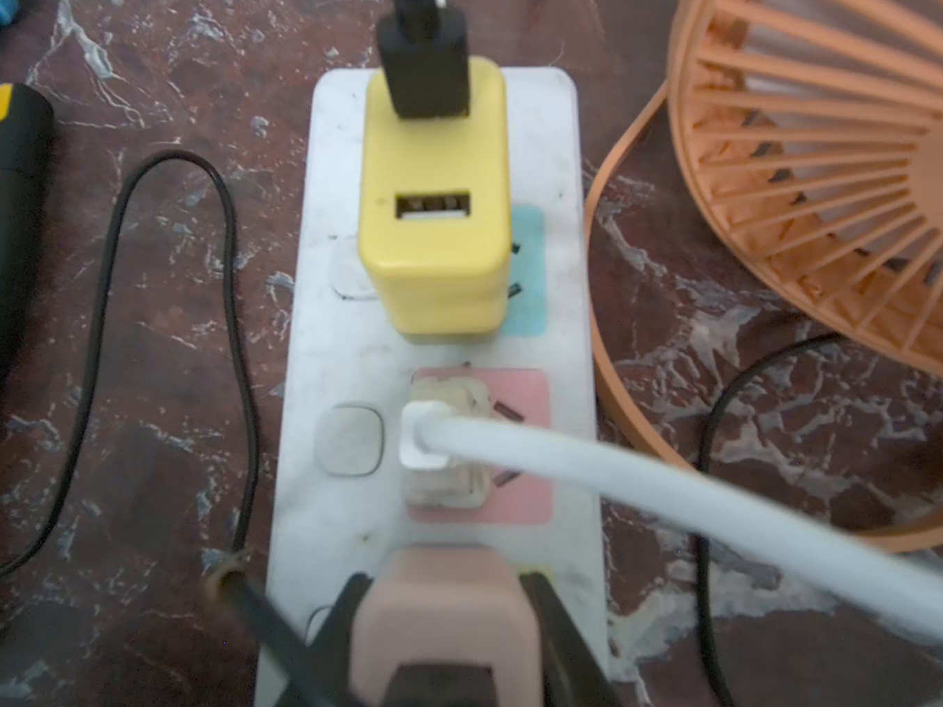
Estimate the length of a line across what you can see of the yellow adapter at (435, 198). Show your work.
Real size ≈ 2.5 cm
Endpoints: (361, 200), (510, 197)
Apparent size = √((510 − 361)² + (200 − 197)²) = 149 px
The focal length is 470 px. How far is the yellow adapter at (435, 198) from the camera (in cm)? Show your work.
Depth = focal length × real size ÷ apparent size = 470 × 2.5 ÷ 149 = 7.9 cm
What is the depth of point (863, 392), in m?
0.141
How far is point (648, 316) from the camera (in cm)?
15.0
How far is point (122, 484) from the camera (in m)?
0.143
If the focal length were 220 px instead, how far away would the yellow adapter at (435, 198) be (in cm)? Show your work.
Depth = focal length × real size ÷ apparent size = 220 × 2.5 ÷ 149 = 3.7 cm
